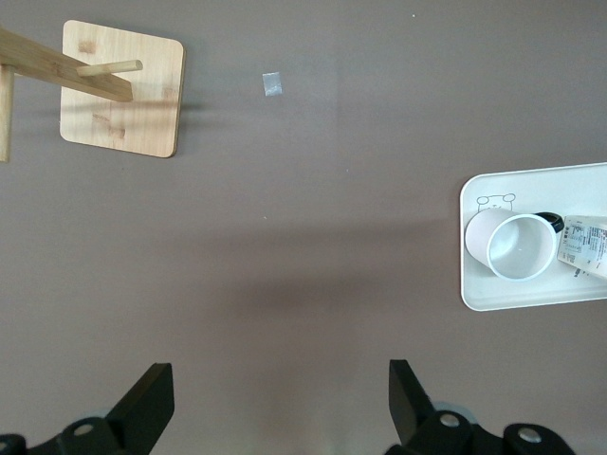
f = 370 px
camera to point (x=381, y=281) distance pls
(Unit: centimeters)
About 58.4cm
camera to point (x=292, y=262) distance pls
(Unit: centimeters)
About 57.4cm
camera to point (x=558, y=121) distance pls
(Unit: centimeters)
About 53.9cm
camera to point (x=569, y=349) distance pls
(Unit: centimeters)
About 61.6cm
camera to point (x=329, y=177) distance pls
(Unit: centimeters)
About 54.9cm
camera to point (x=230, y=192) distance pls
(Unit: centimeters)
About 55.0cm
